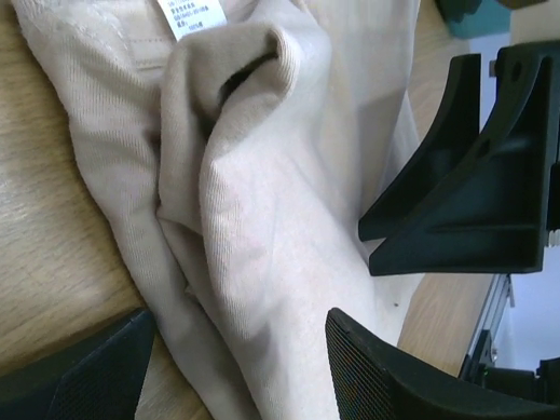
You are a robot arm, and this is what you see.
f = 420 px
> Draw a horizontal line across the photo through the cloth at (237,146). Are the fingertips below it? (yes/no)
Yes.
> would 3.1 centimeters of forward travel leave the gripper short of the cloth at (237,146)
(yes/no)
No.
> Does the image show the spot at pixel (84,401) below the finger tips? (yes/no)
Yes.
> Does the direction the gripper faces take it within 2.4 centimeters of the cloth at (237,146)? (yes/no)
No.
